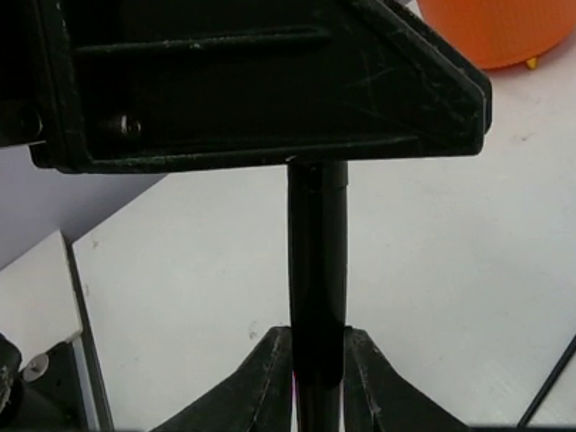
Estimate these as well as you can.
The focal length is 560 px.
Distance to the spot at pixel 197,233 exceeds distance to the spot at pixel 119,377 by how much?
8.5 cm
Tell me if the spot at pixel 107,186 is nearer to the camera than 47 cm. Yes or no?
No
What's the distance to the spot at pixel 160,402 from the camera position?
44.6 cm
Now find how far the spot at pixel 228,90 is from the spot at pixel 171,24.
1.6 cm
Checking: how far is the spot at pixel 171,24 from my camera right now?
11.4 cm
